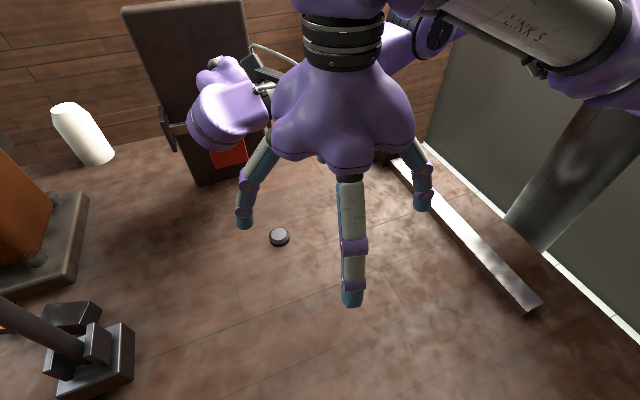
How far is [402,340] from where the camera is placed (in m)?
0.60

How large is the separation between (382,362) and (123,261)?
25.86 inches

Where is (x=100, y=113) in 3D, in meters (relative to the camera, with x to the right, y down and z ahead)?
(-0.993, -0.391, 1.331)

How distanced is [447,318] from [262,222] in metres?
0.51

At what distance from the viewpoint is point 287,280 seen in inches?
27.43

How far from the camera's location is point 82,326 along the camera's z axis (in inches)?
23.27

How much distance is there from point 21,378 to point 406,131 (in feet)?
2.70

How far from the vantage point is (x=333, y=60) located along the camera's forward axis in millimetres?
204

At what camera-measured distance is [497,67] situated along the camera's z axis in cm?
160.7

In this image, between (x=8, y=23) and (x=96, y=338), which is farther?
(x=8, y=23)

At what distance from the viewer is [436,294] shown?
2.192ft

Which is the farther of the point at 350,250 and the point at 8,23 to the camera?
the point at 8,23

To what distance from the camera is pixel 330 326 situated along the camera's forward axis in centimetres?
62.3

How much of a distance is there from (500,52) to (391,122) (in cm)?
177.0

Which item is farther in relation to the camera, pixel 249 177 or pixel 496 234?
pixel 496 234

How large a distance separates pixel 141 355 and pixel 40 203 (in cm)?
47.7

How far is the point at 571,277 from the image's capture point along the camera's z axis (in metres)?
1.54

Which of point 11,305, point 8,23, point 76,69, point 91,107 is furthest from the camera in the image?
point 91,107

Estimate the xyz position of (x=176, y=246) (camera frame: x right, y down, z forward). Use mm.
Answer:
(-374, 121, 767)

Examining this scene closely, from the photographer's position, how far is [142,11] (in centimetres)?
57.7

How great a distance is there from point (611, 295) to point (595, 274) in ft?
0.35

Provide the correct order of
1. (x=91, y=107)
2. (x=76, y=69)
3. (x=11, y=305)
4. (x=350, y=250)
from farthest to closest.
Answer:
(x=91, y=107)
(x=76, y=69)
(x=11, y=305)
(x=350, y=250)

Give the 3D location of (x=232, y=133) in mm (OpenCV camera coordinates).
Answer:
(-129, -98, 432)
